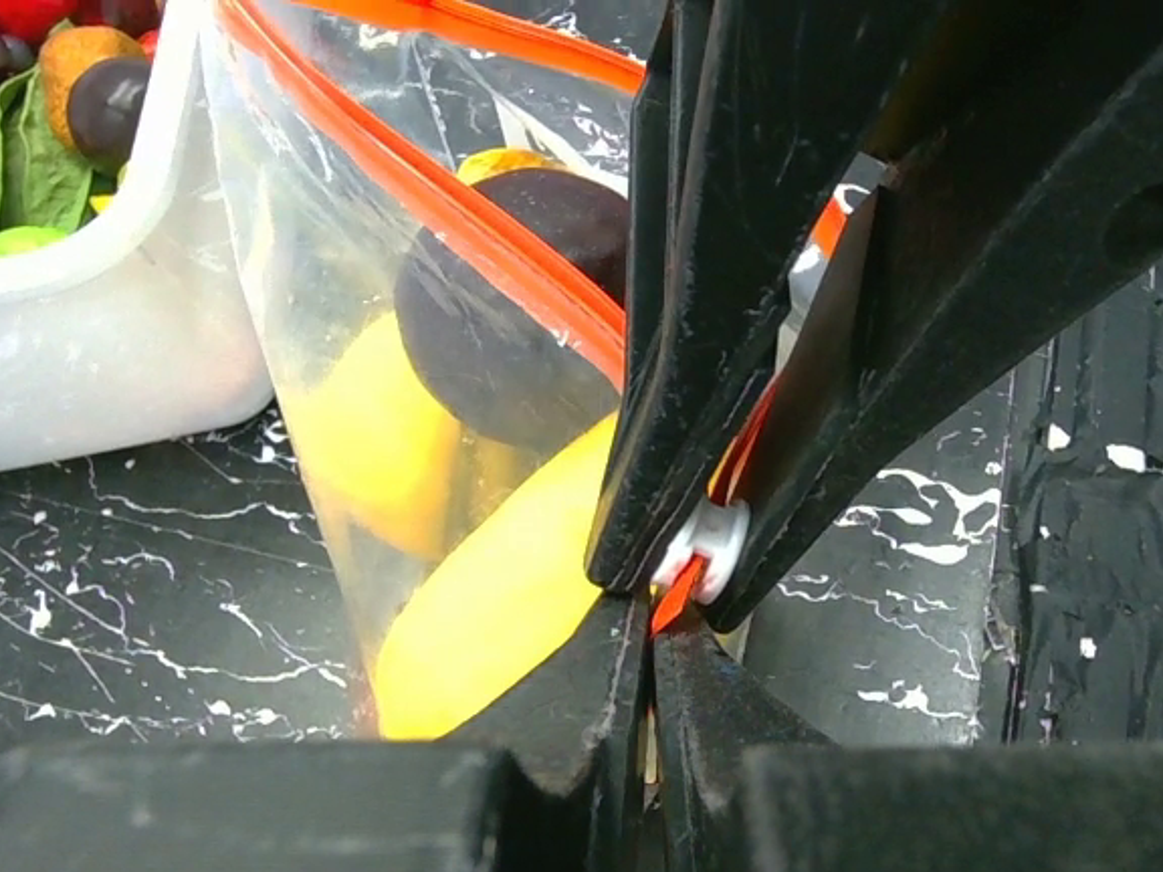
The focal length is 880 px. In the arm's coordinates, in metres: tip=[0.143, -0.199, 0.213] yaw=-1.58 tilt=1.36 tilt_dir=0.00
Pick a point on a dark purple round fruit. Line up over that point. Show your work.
Dark purple round fruit: pixel (103, 101)
Where the gripper would land: (651, 602)
Gap right in the picture ≈ -0.278 m
Gap up in the picture ≈ 0.304 m
Picture right, in the arm's axes = (cos(yaw), sin(yaw)) = (cos(-1.58), sin(-1.58)) = (-0.009, -1.000)
Picture up, in the arm's axes = (-sin(yaw), cos(yaw)) = (1.000, -0.009)
Move = gap right × picture right + gap up × picture up = -0.278 × (-0.009, -1.000) + 0.304 × (1.000, -0.009) = (0.307, 0.275) m
New position = tip + move = (0.143, -0.199) + (0.307, 0.275) = (0.450, 0.076) m
Distance to move = √(0.307² + 0.275²) = 0.412 m
Lined up to begin with (within 0.02 m)? 0.412 ≥ 0.02, so no
